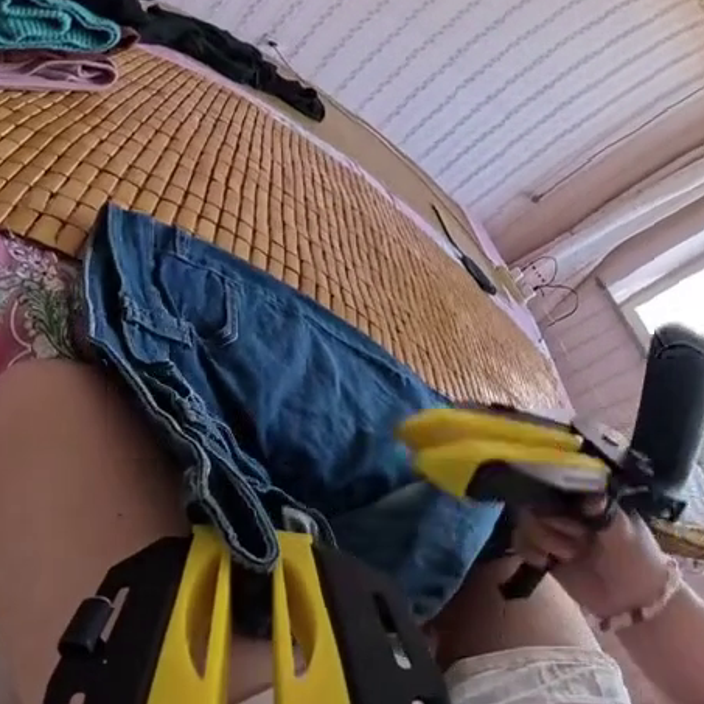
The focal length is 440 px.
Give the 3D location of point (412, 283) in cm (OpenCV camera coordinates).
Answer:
(12.3, -14.1, 92.1)

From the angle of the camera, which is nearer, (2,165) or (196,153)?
(2,165)

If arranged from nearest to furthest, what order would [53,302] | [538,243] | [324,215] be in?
[53,302]
[324,215]
[538,243]

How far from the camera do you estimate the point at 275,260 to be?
55.7 centimetres

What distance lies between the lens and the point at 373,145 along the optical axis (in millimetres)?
1739

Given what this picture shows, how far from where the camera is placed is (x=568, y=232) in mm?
2413

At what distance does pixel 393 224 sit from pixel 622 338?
168.2 cm

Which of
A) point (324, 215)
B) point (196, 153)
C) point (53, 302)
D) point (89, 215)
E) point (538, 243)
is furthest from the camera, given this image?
point (538, 243)

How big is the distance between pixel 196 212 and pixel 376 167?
110.0 centimetres

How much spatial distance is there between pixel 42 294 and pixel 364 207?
81.4 centimetres

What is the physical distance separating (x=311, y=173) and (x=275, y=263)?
0.462m

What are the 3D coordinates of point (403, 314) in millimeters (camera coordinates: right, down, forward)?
(87, -65, 775)

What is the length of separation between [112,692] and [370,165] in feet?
5.010

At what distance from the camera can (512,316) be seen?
157.3cm

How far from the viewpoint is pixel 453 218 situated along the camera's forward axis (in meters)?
1.876

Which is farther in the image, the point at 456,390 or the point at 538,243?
the point at 538,243

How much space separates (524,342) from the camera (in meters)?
1.485

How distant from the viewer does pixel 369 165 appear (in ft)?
4.619

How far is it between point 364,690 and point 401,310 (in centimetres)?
74.0

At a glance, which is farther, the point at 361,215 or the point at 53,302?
the point at 361,215

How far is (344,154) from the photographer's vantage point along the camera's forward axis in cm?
127.5

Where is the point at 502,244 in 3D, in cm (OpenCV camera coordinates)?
(87.8, -66.5, 260.3)

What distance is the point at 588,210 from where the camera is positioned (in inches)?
95.76
